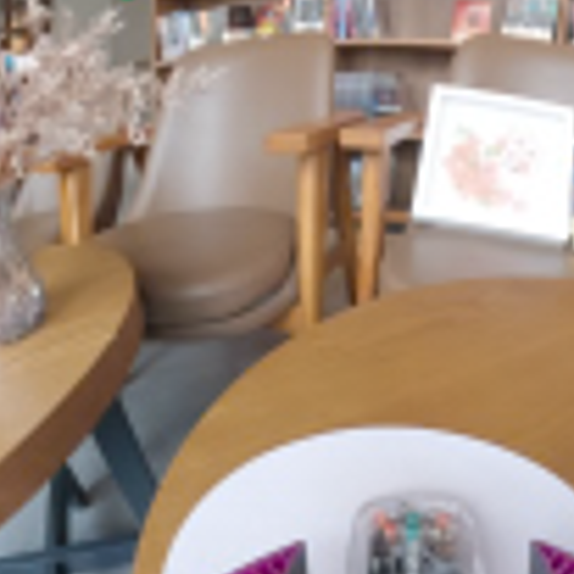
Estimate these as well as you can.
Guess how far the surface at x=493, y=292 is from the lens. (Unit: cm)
44.1 cm.
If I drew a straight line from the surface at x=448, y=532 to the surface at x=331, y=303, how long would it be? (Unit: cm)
104.4 cm.
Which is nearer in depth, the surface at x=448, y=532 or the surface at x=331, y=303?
The surface at x=448, y=532.
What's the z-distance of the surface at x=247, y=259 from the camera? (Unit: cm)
83.0 cm.
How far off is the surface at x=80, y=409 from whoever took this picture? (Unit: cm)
38.0 cm.
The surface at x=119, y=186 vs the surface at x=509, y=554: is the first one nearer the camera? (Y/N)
N.
